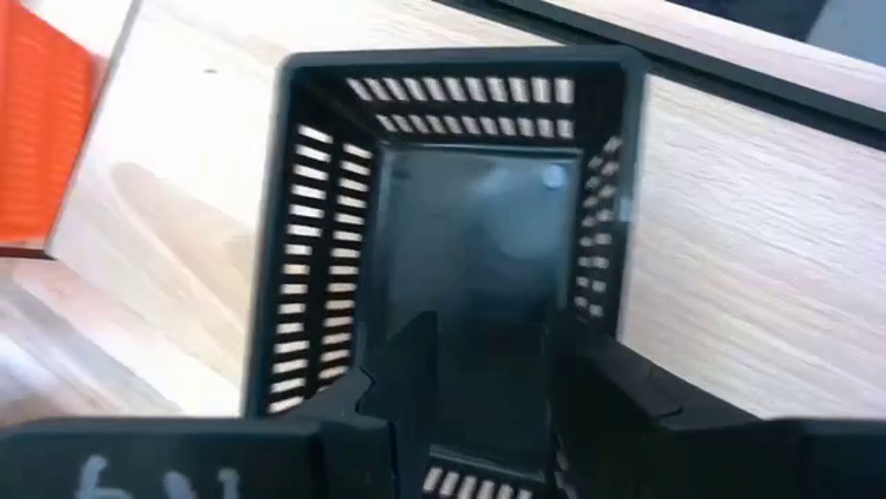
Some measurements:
which direction does the orange basket near (x=47, y=67) need to be dragged to reach the black basket near (x=450, y=187), right or left?
=> right
In the image, is the black basket near (x=450, y=187) down or up with respect to the orange basket near (x=47, y=67)?
=> down
Destination is the black basket near (x=450, y=187). Moving the orange basket near (x=47, y=67) there: closer to the camera or farther from the camera?
=> closer
